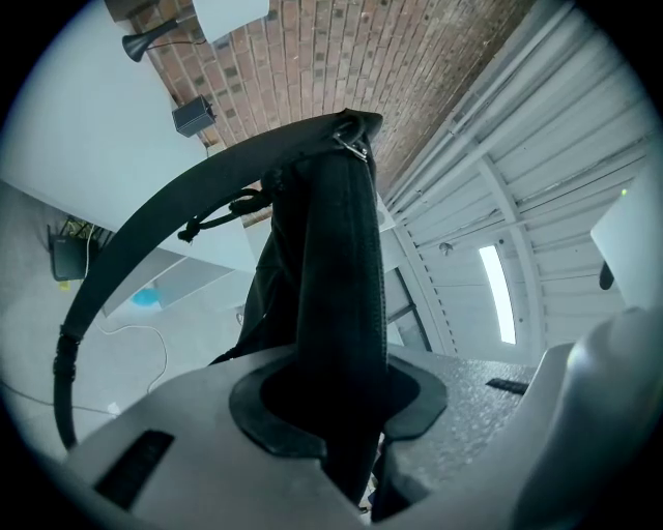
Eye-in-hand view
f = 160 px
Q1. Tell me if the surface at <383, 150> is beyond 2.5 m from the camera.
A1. Nope

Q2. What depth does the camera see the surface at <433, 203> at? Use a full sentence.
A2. Measured from the camera, the surface at <433, 203> is 1.97 m away.

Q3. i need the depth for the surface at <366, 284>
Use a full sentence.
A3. Along the camera's viewing axis, the surface at <366, 284> is 0.07 m out.

